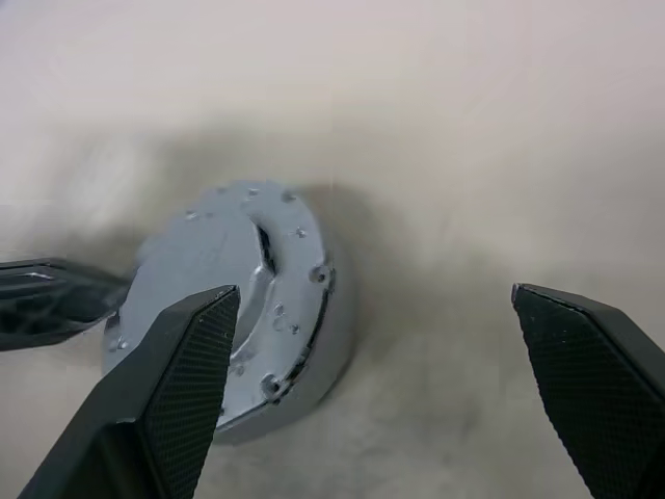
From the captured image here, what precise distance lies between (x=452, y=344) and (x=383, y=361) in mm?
23

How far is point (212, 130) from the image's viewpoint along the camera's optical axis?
0.219 m

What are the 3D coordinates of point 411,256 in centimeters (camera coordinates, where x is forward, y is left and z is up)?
(14.8, -3.1, -0.3)

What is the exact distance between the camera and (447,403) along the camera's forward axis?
0.405 ft

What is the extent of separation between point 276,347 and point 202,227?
5.7cm

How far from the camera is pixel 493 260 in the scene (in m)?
0.135

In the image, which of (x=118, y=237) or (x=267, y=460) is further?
(x=118, y=237)

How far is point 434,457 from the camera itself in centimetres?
11.9

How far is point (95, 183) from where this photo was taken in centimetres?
24.7

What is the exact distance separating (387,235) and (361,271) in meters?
0.017

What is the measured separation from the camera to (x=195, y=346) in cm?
7.3

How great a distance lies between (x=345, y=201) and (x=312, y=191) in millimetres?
17

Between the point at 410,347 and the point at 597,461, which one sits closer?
the point at 597,461

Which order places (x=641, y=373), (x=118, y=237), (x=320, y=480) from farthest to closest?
(x=118, y=237) → (x=320, y=480) → (x=641, y=373)

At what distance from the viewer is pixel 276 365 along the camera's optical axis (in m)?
0.114

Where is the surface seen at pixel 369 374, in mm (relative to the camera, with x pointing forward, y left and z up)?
(137, -14, -42)

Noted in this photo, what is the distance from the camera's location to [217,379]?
0.085 metres

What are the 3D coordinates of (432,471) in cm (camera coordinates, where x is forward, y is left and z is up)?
(11.8, -3.1, -6.5)

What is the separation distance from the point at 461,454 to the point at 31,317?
142 millimetres

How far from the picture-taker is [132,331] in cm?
14.7

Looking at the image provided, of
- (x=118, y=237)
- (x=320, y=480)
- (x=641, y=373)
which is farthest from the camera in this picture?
(x=118, y=237)

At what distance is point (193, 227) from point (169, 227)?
14mm

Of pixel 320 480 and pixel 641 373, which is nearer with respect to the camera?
pixel 641 373
